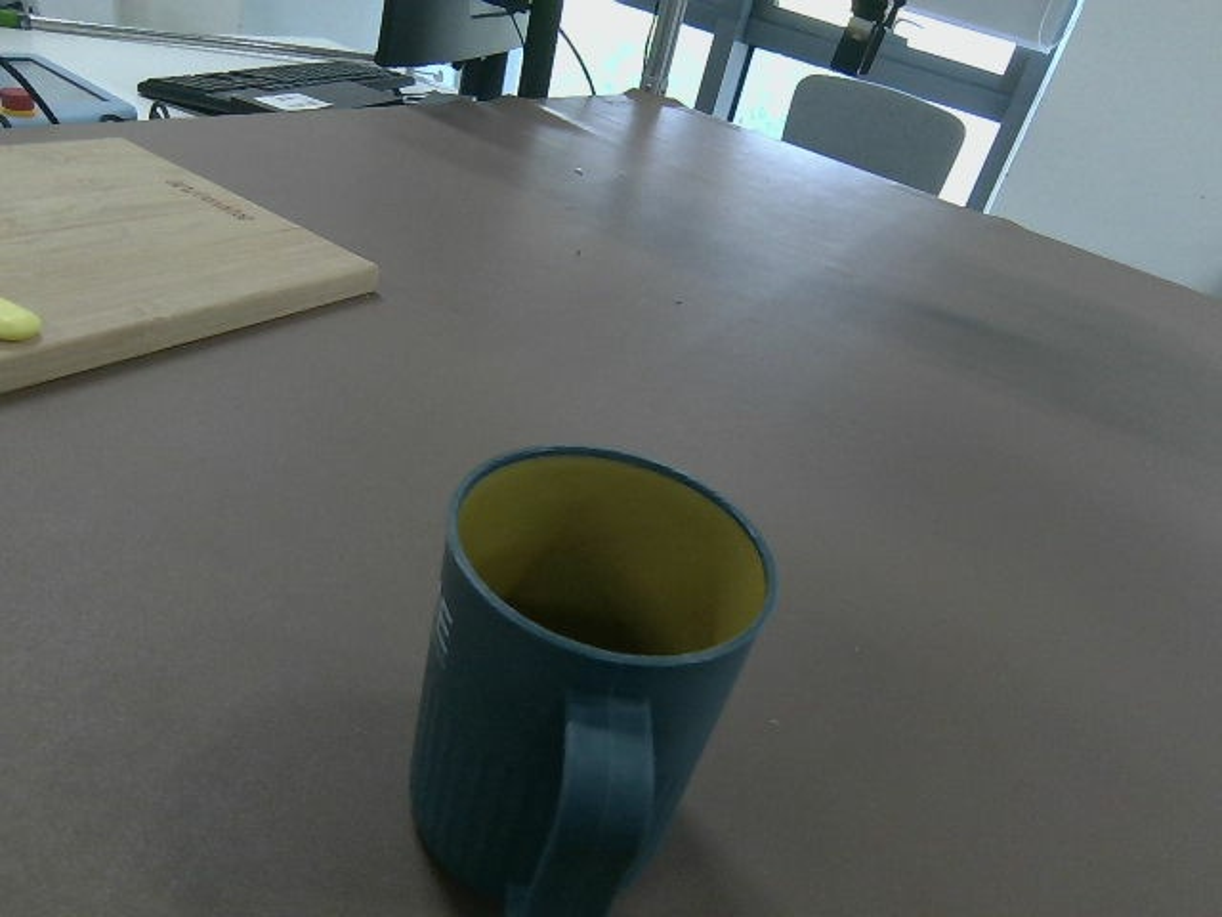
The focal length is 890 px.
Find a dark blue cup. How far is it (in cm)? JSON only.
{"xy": [608, 591], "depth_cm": 26.3}
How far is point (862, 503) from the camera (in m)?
0.46
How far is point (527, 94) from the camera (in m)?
1.18
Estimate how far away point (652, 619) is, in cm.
26.0
